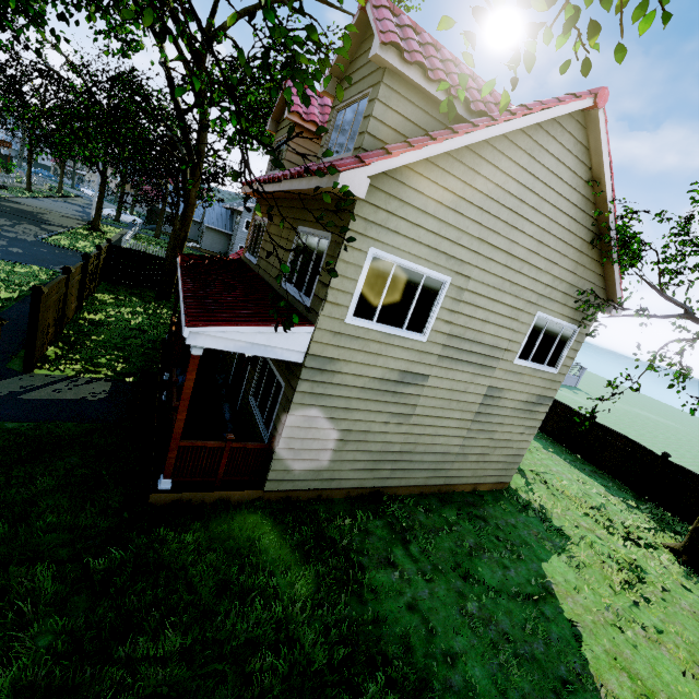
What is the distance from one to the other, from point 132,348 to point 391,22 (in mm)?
11447

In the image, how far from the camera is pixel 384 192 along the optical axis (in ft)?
19.0

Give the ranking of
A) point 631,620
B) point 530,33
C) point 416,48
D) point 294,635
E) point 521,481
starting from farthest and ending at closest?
point 521,481
point 631,620
point 416,48
point 294,635
point 530,33

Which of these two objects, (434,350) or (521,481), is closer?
(434,350)

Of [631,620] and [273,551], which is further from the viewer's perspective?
[631,620]

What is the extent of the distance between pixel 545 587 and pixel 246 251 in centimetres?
1253

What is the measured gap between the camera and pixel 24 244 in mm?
20609

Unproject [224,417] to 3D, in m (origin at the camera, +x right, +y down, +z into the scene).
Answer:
(-3.22, 1.76, 9.01)

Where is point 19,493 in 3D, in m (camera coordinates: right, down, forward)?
(-5.24, 2.28, 5.55)

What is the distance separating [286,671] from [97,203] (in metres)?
39.5

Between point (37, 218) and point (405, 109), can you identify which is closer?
point (405, 109)

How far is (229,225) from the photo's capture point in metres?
43.8

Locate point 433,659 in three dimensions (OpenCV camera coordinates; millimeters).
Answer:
(1256, 4655, 5254)

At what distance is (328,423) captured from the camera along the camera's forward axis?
23.2ft

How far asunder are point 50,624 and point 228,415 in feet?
17.2

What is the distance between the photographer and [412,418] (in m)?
8.06

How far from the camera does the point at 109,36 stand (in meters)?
11.6

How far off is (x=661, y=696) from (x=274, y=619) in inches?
266

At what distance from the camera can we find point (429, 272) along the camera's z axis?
675cm

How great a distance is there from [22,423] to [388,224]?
8.29 metres

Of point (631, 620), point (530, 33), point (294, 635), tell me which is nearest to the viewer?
point (530, 33)

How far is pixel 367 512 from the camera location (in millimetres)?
7867

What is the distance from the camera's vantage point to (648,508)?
44.0 ft
